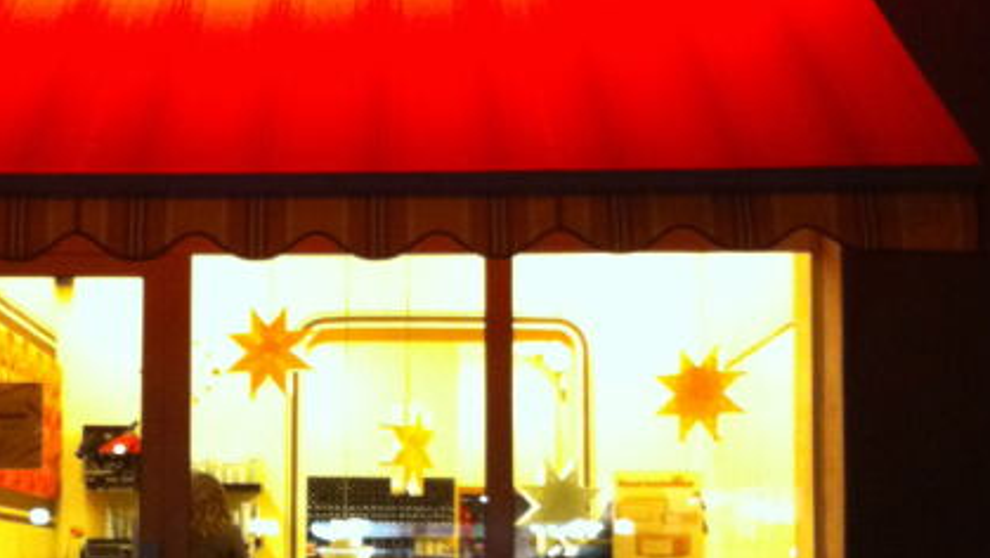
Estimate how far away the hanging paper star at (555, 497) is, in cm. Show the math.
Edges: (523, 492), (596, 492)
Real span ≈ 29.1 cm
Span in pixels = 596 − 523 = 73 px
Focal length ≈ 1980 px
Distance from the camera = focal length × real span ÷ span in pixels = 1980 × 29.1 ÷ 73 = 789.3 cm
